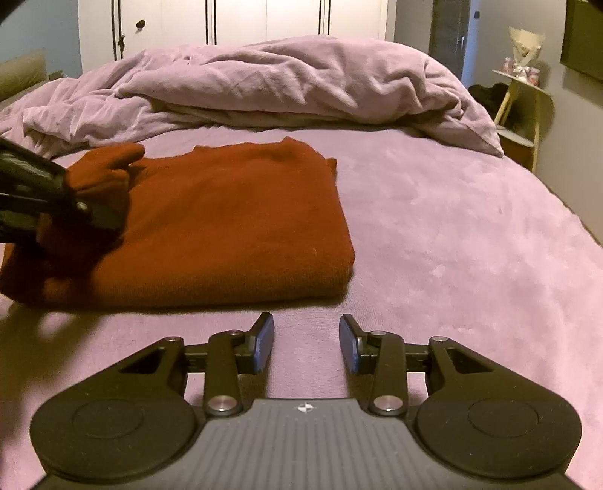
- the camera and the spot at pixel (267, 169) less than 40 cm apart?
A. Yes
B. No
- A.
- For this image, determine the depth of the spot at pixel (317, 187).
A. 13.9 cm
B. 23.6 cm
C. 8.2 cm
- B.
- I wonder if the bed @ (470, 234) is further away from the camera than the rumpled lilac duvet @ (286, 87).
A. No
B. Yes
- A.
